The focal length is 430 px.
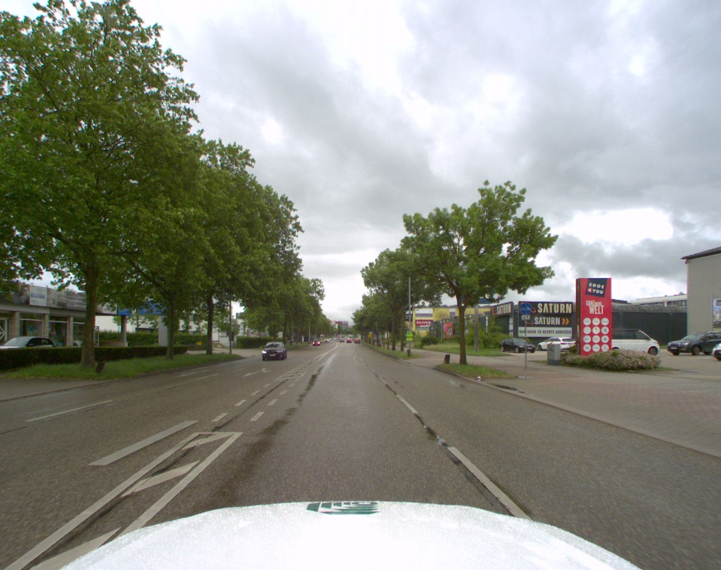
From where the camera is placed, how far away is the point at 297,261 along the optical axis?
34031 mm

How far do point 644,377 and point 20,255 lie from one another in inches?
848

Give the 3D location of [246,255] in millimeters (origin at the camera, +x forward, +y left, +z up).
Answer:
(28782, 7648, 1886)

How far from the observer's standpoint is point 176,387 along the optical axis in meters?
13.9

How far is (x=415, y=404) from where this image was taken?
9.99 meters

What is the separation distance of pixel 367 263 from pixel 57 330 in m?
32.4

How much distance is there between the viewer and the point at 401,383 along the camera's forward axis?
1477cm

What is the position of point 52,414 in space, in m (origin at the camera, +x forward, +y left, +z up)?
(8.80, 6.72, -2.77)

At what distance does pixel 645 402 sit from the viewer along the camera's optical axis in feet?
32.1

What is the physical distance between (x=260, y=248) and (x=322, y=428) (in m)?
22.6

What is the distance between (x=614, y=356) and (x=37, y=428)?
19.9m

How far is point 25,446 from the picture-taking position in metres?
5.92

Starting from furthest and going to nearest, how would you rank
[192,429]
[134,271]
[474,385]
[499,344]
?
[499,344] > [134,271] > [474,385] > [192,429]

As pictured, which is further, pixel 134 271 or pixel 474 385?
pixel 134 271

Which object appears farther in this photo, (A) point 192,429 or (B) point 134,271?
(B) point 134,271

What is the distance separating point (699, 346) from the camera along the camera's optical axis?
32.0 metres

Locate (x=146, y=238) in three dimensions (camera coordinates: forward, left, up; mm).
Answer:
(15894, 7987, 1660)

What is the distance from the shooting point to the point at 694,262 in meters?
51.4

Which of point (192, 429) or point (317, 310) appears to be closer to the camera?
point (192, 429)

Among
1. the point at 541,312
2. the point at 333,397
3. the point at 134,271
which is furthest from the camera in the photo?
the point at 541,312

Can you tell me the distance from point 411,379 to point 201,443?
11.2 m

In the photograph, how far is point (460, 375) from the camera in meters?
17.9

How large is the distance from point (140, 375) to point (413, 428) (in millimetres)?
16246
